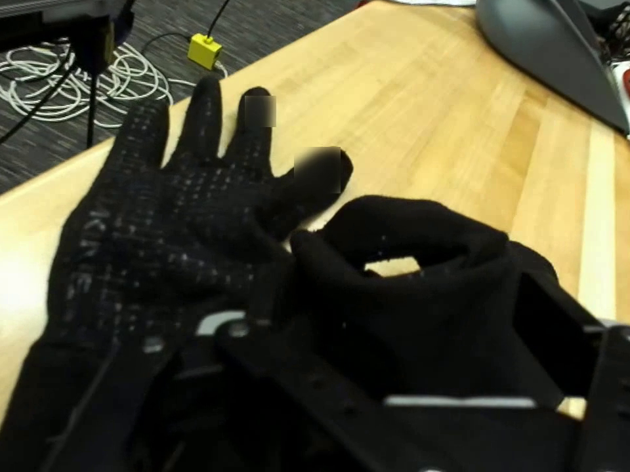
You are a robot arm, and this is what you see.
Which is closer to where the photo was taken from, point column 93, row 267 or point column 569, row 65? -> point column 93, row 267
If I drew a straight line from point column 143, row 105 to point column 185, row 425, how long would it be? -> approx. 0.179 m
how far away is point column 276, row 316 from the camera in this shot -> approx. 0.131 m
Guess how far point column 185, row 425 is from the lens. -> approx. 0.113 m
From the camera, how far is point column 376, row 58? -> approx. 0.394 m
